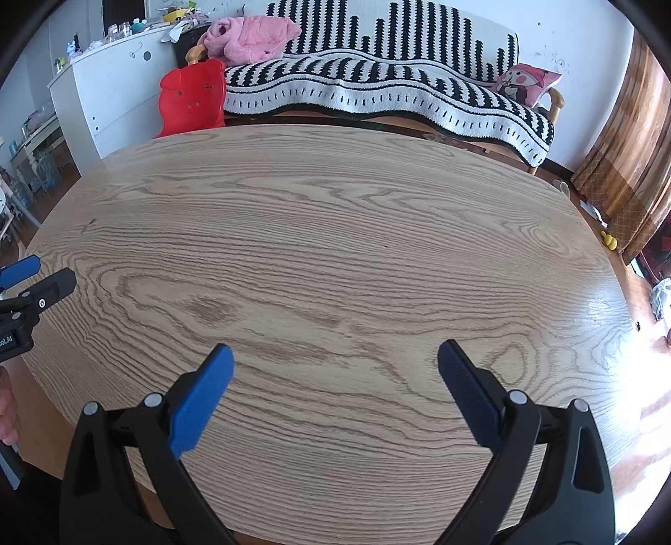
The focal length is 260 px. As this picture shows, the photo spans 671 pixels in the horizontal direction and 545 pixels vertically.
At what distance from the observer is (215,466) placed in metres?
0.13

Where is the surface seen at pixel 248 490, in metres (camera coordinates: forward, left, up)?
(0.123, 0.061, -0.146)

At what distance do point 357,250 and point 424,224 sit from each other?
8.7cm

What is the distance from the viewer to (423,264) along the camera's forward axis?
24.0 cm

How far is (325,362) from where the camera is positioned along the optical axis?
0.600 feet

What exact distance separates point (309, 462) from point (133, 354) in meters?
0.17

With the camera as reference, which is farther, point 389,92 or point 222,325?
point 389,92

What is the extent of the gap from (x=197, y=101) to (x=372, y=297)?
44.03 inches

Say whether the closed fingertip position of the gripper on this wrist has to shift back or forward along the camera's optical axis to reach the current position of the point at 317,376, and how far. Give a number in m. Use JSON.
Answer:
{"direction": "forward", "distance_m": 0.047}

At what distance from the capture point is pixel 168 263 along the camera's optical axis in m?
0.23

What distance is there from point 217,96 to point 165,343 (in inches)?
40.74

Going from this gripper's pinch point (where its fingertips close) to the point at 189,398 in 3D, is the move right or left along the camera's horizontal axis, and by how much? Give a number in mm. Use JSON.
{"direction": "left", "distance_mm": 48}

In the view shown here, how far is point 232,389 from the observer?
0.542 feet

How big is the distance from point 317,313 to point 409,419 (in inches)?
4.26

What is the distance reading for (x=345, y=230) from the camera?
0.851 feet

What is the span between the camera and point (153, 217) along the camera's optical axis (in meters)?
0.27

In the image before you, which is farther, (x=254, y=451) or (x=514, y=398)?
(x=254, y=451)

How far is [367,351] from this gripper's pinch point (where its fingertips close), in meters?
0.07

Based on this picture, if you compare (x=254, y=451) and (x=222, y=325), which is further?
(x=222, y=325)

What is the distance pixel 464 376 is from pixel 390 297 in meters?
0.14

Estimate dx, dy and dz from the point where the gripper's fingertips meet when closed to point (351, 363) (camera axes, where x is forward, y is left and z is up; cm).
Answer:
(5.4, -0.9, -2.8)

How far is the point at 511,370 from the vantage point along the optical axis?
0.586ft

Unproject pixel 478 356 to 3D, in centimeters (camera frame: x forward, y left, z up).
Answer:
(18.7, -11.7, -6.8)

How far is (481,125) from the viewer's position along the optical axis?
0.76m

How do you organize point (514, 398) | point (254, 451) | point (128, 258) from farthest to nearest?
point (128, 258), point (254, 451), point (514, 398)

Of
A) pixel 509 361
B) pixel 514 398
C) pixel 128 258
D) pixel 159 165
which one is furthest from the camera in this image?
pixel 159 165

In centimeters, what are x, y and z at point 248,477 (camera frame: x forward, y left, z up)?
(12.9, 6.1, -13.8)
